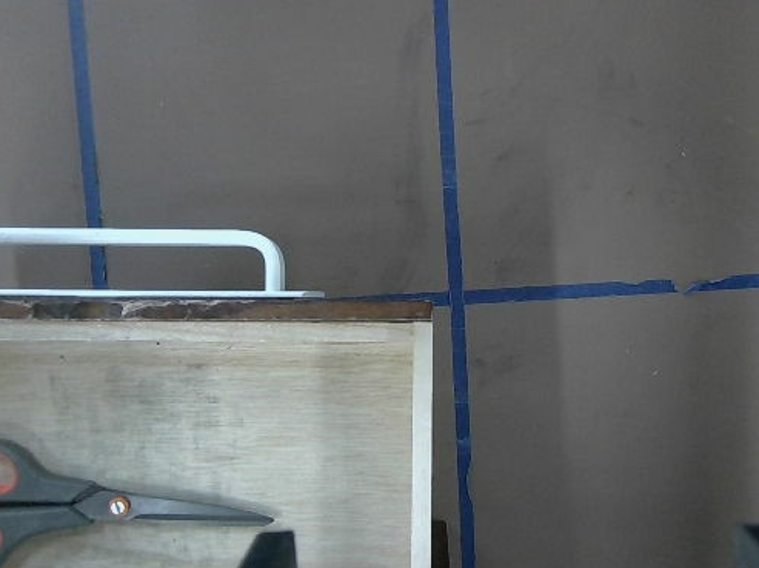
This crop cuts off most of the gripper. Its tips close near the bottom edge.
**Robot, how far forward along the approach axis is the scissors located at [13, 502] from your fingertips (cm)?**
20.1 centimetres

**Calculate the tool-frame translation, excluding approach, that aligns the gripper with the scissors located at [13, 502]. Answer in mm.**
241 millimetres to the left and 75 millimetres down

